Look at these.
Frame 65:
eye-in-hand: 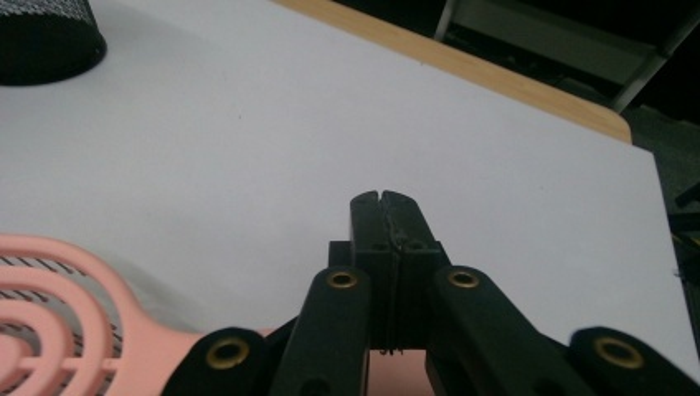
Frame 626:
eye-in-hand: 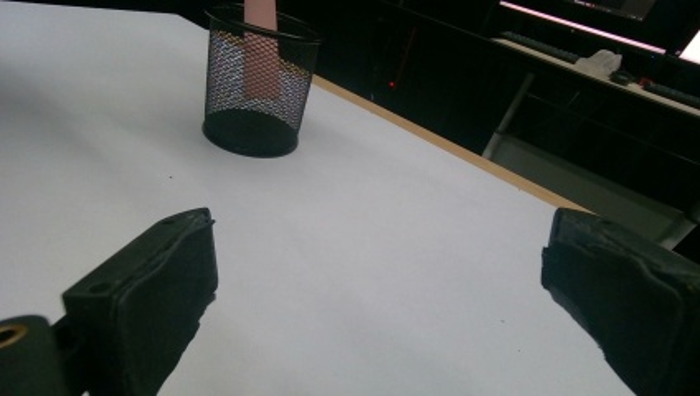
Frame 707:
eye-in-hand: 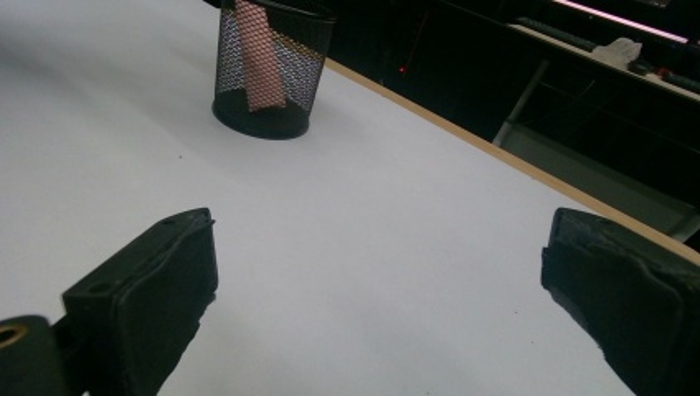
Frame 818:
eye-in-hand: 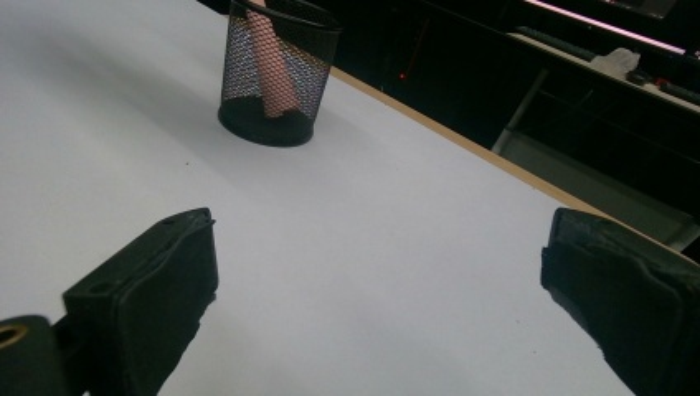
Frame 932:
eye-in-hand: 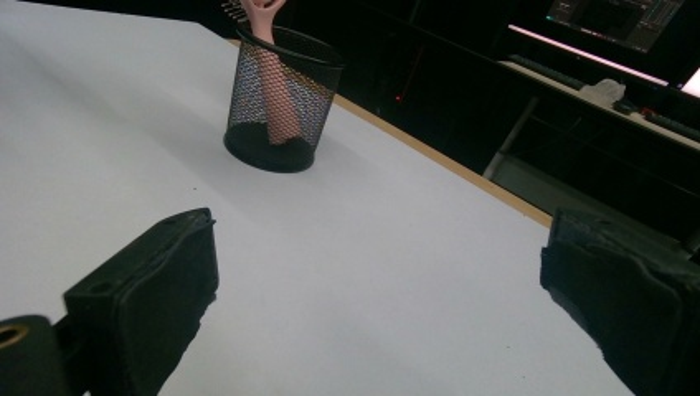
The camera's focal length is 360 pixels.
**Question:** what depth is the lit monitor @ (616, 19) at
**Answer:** Around 128.2 cm

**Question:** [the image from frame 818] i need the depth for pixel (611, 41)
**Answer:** Around 129.4 cm

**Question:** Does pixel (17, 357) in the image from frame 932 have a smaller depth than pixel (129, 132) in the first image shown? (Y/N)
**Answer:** Y

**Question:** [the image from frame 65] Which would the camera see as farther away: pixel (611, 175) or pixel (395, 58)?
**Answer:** Pixel (395, 58)

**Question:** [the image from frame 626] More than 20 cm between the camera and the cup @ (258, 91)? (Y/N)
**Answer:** Y

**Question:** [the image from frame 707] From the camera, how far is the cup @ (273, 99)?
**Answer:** Around 27.0 cm

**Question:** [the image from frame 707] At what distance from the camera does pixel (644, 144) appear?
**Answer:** Around 138.7 cm

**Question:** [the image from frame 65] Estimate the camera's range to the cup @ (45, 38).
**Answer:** Around 21.4 cm

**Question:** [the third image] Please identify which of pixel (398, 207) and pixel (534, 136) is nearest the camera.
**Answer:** Pixel (398, 207)

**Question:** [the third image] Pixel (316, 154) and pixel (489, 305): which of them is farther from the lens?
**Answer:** Pixel (316, 154)

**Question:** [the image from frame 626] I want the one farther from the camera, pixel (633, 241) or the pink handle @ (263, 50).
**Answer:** The pink handle @ (263, 50)

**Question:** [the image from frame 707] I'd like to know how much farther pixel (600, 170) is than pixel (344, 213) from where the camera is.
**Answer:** Around 125.1 cm

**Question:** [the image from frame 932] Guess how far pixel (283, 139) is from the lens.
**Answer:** Around 29.0 cm

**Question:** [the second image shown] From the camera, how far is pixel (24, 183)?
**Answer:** Around 20.0 cm

